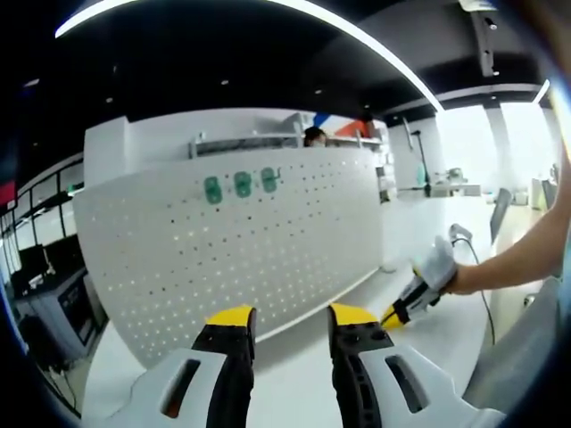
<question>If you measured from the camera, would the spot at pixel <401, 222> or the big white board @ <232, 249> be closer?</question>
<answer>It looks like the big white board @ <232, 249> is nearer.</answer>
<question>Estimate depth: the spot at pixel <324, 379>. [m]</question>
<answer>Maybe 0.217 meters.</answer>
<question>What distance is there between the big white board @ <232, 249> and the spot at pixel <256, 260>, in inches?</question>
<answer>Around 2.0 inches.</answer>
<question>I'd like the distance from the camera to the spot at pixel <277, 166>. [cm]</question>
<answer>The camera is 34.7 centimeters from the spot at pixel <277, 166>.</answer>
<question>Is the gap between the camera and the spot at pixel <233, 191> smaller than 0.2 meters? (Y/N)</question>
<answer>N</answer>
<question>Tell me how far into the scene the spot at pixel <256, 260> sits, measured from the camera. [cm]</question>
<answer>The spot at pixel <256, 260> sits about 33.4 centimeters away.</answer>
